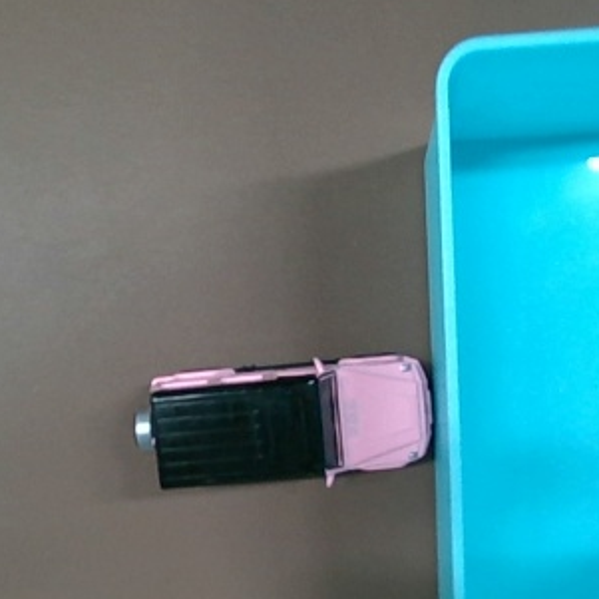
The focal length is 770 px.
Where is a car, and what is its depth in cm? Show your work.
Location: (311, 418)
Opposite edges: (279, 367), (287, 478)
Size in pixels = √((287 - 279)² + (478 - 367)²) = 111 px
Actual size ≈ 4.9 cm
Distance from the camera = focal length · actual size / size in pixels = 770 · 4.9 / 111 = 34.0 cm
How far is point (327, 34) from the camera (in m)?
0.352
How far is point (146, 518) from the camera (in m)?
0.381
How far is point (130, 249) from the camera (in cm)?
36.7
